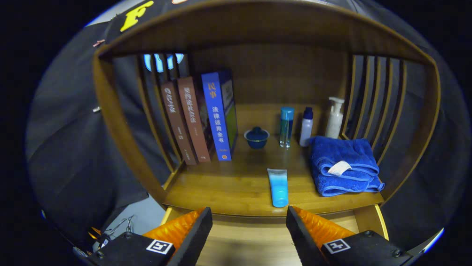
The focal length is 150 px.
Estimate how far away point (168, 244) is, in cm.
6.4
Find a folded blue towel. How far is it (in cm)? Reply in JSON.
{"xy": [343, 165], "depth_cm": 29.6}
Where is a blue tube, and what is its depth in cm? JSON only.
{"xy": [278, 187], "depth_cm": 32.7}
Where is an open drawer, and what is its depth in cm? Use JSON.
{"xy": [247, 252], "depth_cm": 29.2}
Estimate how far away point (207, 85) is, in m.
0.289
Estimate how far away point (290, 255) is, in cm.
27.4
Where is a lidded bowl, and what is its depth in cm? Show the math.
Pixel: (256, 137)
Endpoints: (245, 132), (266, 142)
Size in pixels = sqrt((266 - 245)^2 + (142 - 132)^2) = 23 px
Physical size: about 7.3 cm
Distance = focal length * physical size / size in pixels = 150 * 7.3 / 23 = 47.6 cm
